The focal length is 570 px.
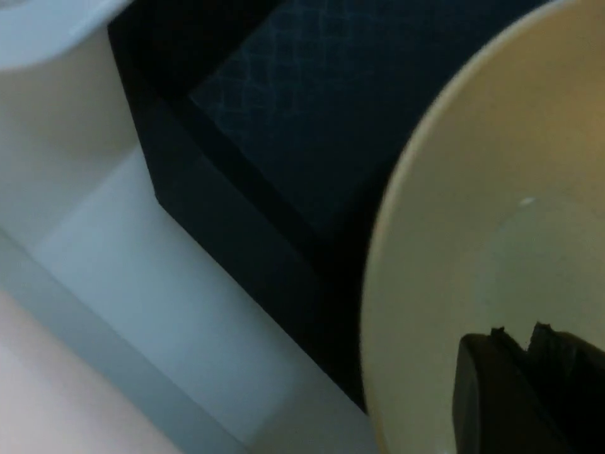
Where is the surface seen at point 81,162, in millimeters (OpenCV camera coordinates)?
(-90, -26, 233)

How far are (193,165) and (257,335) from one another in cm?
7.9

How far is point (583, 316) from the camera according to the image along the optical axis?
0.818 feet

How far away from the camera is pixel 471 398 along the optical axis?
0.323ft

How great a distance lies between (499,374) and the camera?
9.8 cm

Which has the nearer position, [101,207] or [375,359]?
[375,359]

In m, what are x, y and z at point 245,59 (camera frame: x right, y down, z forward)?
(-0.024, -0.070, 0.240)

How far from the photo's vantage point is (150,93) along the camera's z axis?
0.21 meters

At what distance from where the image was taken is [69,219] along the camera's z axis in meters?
0.23

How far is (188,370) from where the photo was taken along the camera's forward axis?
0.24 m

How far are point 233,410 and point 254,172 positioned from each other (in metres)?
0.10

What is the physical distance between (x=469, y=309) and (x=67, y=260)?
0.17m

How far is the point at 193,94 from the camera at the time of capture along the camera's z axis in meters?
0.24

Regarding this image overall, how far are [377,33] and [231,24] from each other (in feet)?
0.21

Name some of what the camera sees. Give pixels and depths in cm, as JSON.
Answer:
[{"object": "bowl", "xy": [562, 188], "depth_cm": 24.1}]

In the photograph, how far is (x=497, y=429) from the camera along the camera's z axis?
85 millimetres

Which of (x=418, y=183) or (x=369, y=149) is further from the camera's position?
(x=369, y=149)
